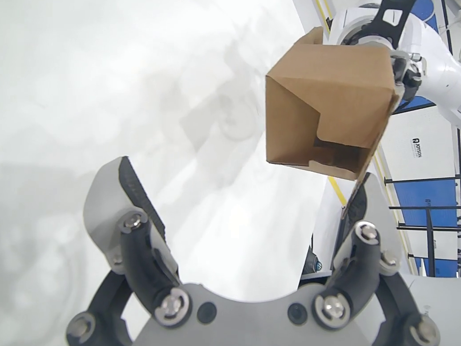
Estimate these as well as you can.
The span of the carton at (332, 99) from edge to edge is 8.1 cm.
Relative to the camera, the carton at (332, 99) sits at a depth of 13.3 cm.
